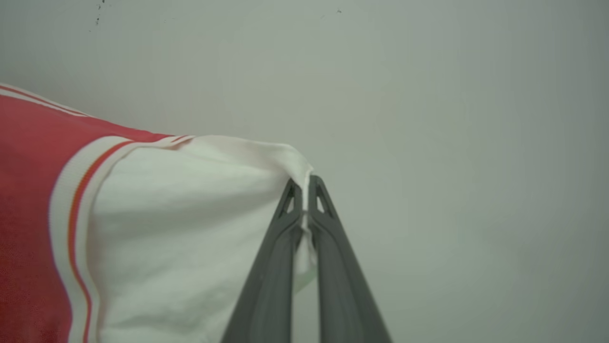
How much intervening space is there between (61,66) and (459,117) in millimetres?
577

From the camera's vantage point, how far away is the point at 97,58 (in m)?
0.31

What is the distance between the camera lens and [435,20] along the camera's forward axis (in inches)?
12.90

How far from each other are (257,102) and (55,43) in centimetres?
28.7

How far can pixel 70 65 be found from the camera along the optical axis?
30.4cm

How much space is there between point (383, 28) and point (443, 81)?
11.9 centimetres

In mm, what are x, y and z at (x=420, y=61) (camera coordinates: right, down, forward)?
(174, -161, 341)

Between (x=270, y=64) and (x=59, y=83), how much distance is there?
0.985 ft

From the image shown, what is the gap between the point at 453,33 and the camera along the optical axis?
1.078ft

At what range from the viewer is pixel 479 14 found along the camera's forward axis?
319 mm

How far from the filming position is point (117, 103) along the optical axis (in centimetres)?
32.7

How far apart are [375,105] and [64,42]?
0.45 metres

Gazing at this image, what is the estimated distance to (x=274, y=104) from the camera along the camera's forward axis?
0.38 metres

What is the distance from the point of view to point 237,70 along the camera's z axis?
1.190 ft

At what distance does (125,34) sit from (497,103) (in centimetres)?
53.7

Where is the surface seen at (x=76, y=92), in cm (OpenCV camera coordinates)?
(-32.0, -10.9, 31.1)

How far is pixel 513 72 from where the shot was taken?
0.33 meters

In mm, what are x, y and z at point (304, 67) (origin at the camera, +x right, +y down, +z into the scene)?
(2, -157, 359)
